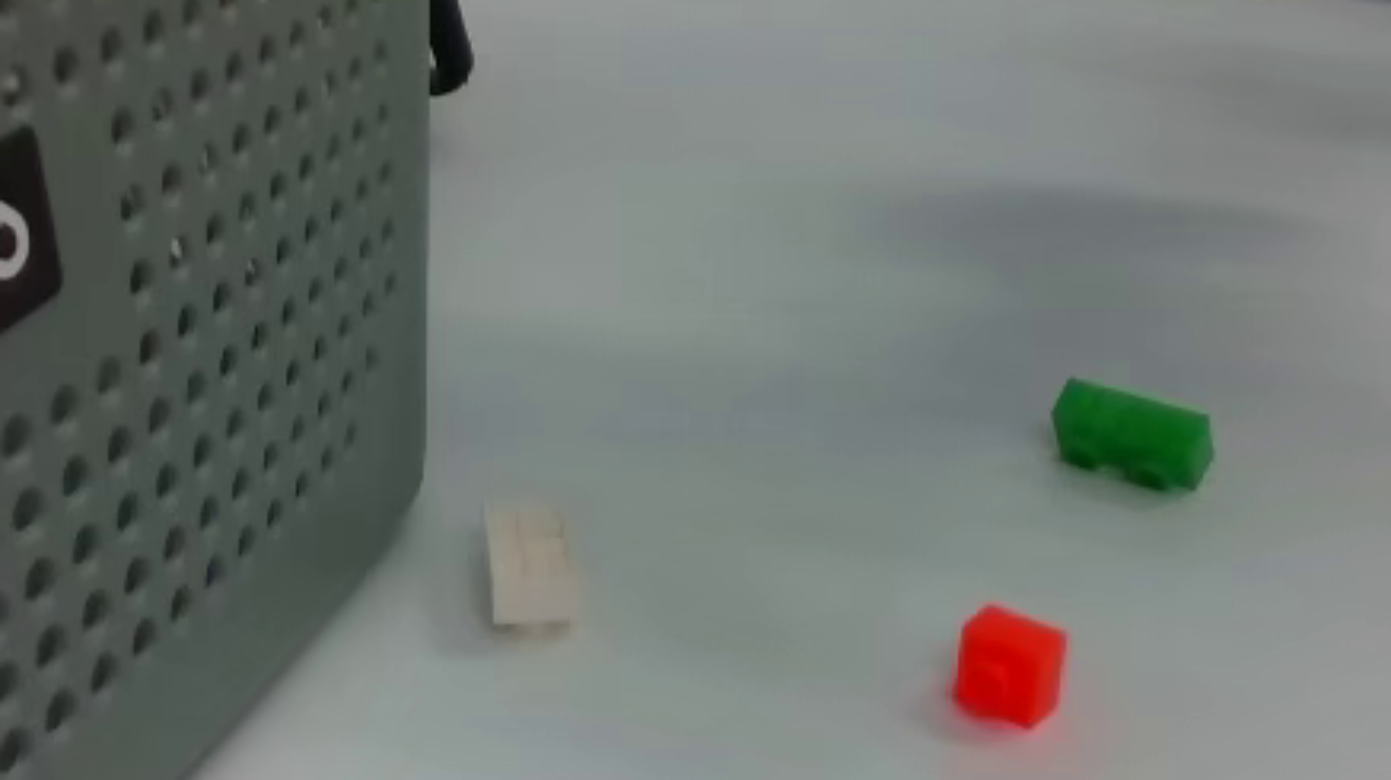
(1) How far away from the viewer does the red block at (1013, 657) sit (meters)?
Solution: 0.333 meters.
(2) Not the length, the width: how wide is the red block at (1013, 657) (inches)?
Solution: 0.7 inches.
